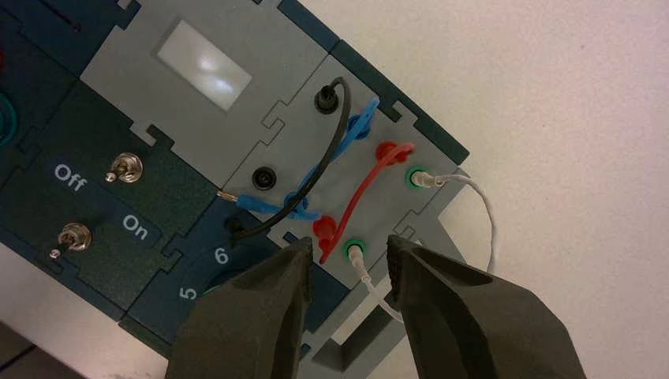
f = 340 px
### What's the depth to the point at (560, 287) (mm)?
Maybe 300 millimeters.

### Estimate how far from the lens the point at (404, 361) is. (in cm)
Depth: 30.8 centimeters.

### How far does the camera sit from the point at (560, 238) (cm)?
The depth is 29.2 centimeters.

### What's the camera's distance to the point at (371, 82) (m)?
0.186 meters.

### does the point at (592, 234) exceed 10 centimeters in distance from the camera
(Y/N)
Y

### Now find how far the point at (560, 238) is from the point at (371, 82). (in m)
That's roughly 0.232 meters.

